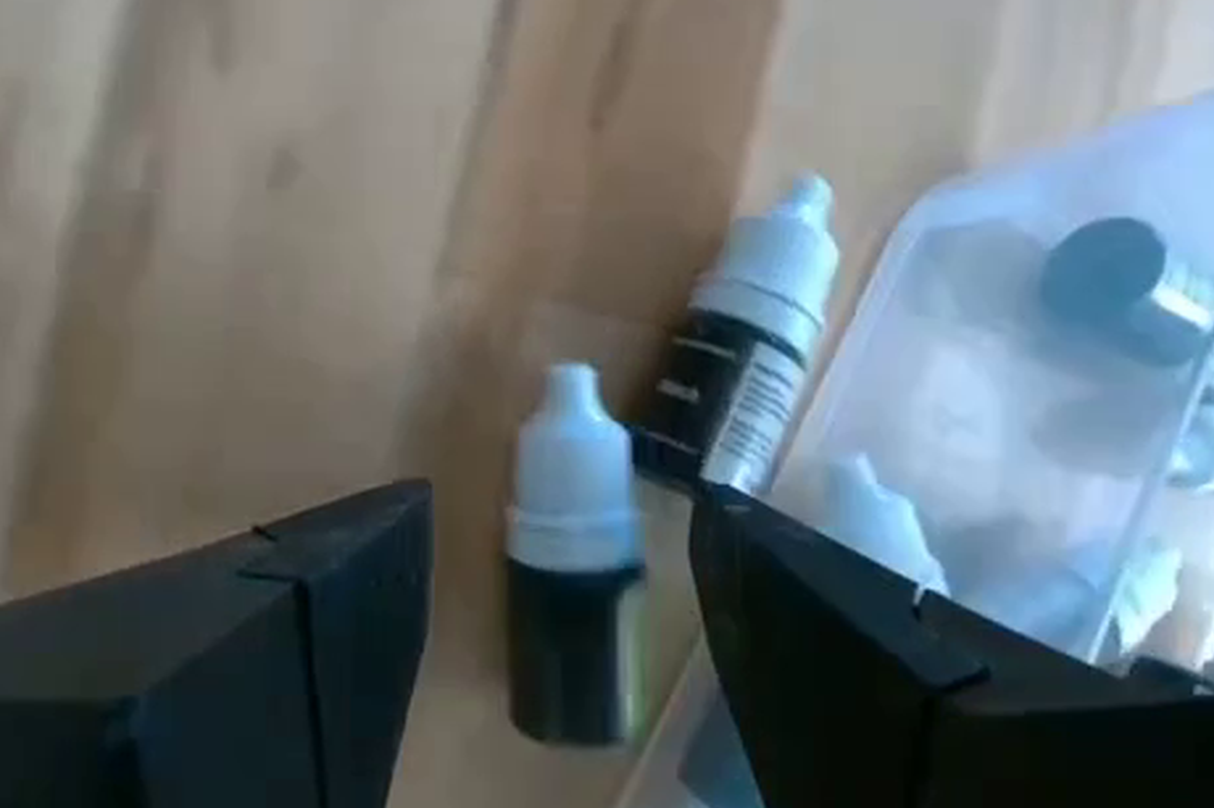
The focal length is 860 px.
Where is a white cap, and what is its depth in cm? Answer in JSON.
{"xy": [572, 535], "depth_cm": 10.0}
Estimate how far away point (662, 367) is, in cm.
12.4
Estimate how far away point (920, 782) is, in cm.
6.0
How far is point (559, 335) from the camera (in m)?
0.118
